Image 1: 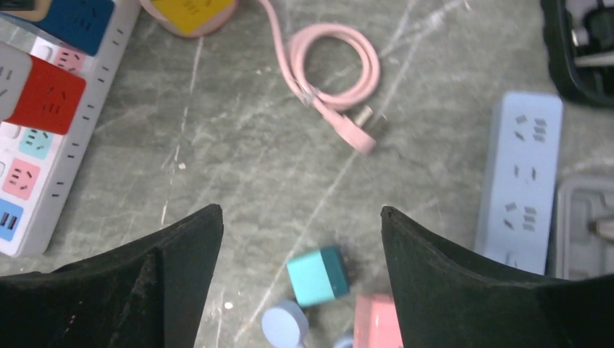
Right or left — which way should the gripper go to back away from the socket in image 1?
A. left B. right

B.

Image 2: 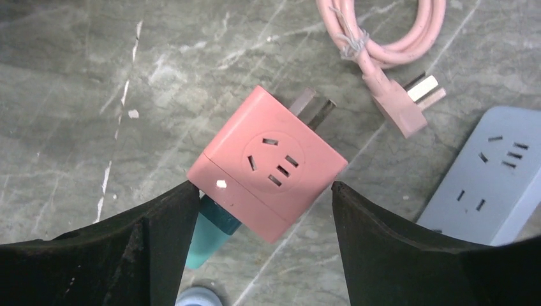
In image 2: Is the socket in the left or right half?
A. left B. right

B.

